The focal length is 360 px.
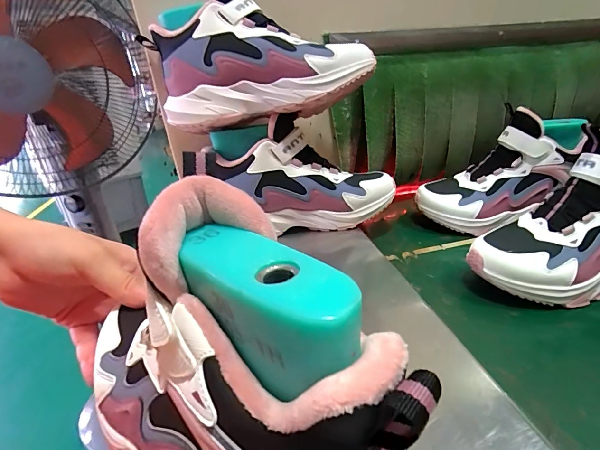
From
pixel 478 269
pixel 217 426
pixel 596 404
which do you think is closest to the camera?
pixel 217 426

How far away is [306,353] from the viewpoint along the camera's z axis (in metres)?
0.109

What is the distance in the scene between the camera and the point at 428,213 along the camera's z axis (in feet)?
1.668

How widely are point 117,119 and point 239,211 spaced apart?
0.820m

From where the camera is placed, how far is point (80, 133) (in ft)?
2.665

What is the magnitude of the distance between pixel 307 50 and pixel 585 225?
345 millimetres

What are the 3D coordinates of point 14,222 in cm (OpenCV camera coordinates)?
(-19.8, -0.2, 27.7)

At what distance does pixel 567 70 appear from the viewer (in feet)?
1.882

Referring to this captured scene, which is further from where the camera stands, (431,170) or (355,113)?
(431,170)

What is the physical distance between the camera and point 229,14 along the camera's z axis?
0.411m

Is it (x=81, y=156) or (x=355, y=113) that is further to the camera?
(x=81, y=156)

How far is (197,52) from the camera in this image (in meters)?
0.416

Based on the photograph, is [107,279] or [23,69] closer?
[107,279]

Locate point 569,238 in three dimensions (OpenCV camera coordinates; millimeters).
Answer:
(271, 14, 338)

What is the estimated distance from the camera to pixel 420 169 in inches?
23.41

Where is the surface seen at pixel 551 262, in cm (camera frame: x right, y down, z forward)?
(24.7, 3.7, 33.2)

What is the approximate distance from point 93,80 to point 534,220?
86.7 cm

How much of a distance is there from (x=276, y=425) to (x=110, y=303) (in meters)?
0.236

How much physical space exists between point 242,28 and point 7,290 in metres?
0.324

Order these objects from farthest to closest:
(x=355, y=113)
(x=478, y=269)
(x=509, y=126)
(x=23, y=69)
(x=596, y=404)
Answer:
(x=23, y=69) → (x=355, y=113) → (x=509, y=126) → (x=478, y=269) → (x=596, y=404)

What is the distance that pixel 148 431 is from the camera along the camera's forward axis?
184 mm

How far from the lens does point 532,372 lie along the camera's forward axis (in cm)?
27.9

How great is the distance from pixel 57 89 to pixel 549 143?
0.875 m
